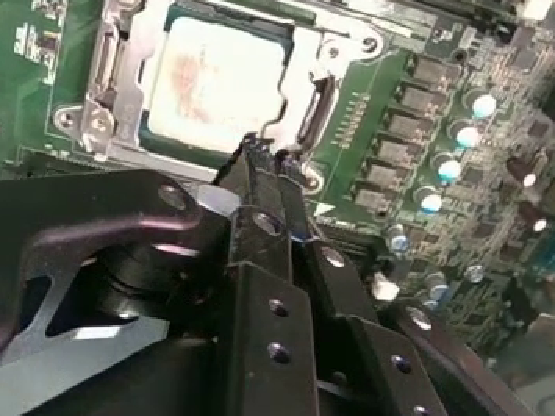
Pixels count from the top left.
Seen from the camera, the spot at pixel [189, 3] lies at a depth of 197 millimetres.
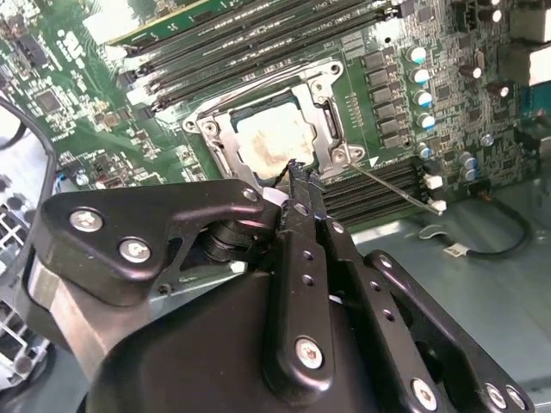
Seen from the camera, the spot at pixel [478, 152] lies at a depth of 226 millimetres.
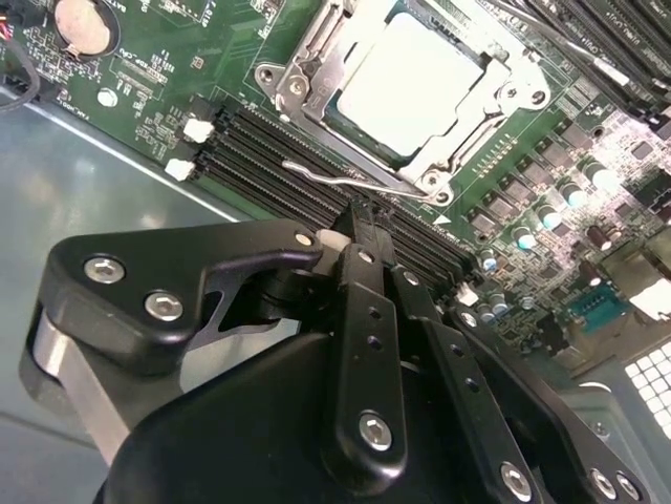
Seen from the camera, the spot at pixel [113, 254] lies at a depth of 74 millimetres.
